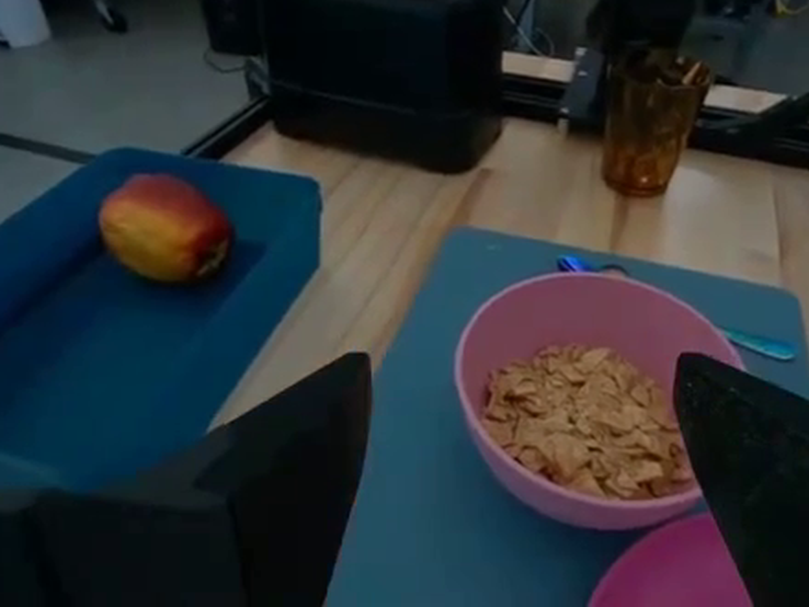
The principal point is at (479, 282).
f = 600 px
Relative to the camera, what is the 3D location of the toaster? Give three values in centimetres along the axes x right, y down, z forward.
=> (-8.6, -20.4, 53.8)
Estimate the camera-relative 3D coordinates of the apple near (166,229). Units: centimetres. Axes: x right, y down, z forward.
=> (-21.7, -3.7, 41.2)
